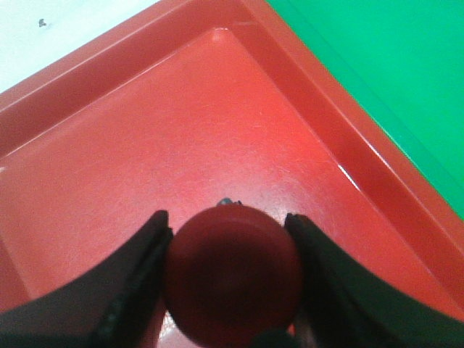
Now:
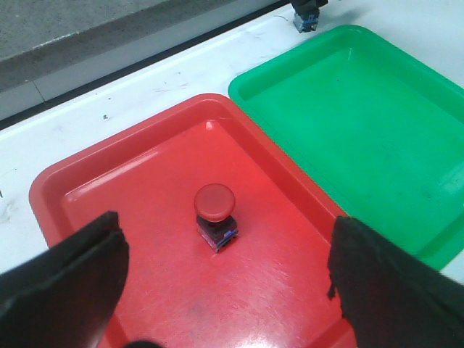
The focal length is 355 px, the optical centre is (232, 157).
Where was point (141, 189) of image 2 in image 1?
[110, 159]
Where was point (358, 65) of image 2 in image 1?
out of view
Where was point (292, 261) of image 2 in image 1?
hidden
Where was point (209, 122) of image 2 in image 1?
[217, 33]
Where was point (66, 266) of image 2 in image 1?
on the gripper
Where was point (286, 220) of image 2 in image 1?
[351, 217]
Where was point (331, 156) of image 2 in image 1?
[429, 97]
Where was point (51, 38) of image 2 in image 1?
out of view
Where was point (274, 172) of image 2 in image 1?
[332, 133]
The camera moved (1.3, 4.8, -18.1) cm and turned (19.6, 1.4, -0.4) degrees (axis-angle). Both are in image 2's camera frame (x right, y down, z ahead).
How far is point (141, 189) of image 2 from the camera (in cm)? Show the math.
Same point in image 1: (110, 159)
Lens distortion: small
Without the rotation = (110, 159) rotated by (-19.6, -1.4, 0.4) degrees = (92, 285)
Disparity in y = 285 - 189 = 96 px
Pixels from centre = 285 - 157 = 128 px
Depth = (focal length · move down - pixels from centre · move ahead) / disparity = (355 · 4.8 - 128 · (-18.1)) / 96 = (1704 - (-2316.8)) / 96 = 4020.8 / 96 = 41.9 cm
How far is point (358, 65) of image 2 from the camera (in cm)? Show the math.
Same point in image 1: out of view, so can't triangulate
Estimated depth ≈ 54.7 cm
